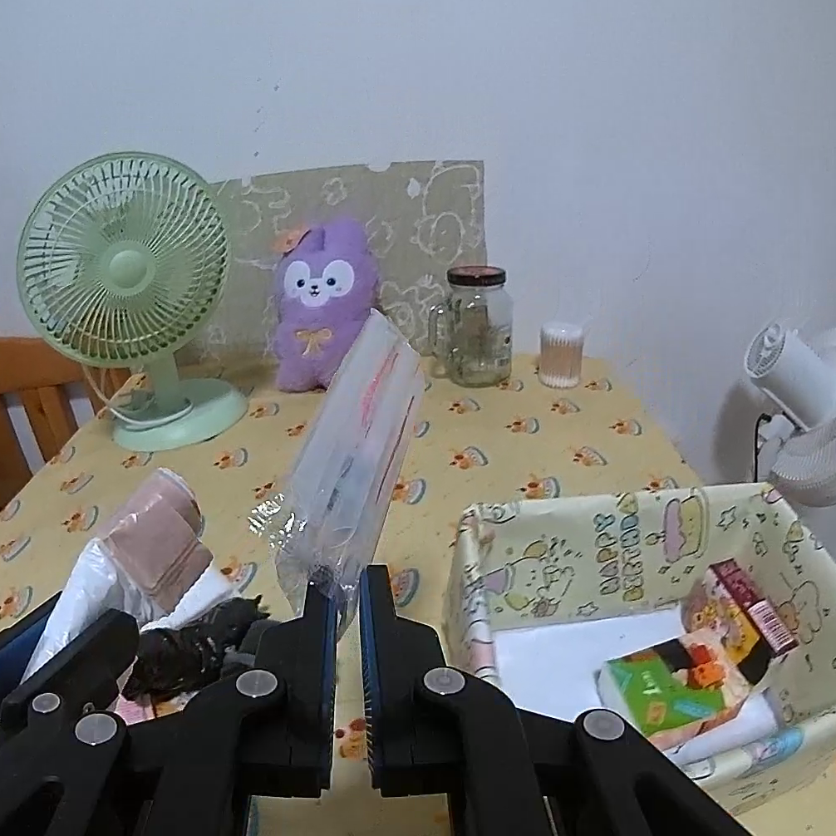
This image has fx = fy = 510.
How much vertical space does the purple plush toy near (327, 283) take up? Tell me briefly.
The purple plush toy near (327, 283) stands 183 mm high.
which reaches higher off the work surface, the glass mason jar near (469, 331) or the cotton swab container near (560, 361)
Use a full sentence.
Of the glass mason jar near (469, 331) and the cotton swab container near (560, 361), the glass mason jar is taller.
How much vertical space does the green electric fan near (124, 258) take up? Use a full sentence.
As it sits, the green electric fan near (124, 258) is 298 mm tall.
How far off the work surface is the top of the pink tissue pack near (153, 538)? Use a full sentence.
Measured up from the work surface, the highest point of the pink tissue pack near (153, 538) is at 166 mm.
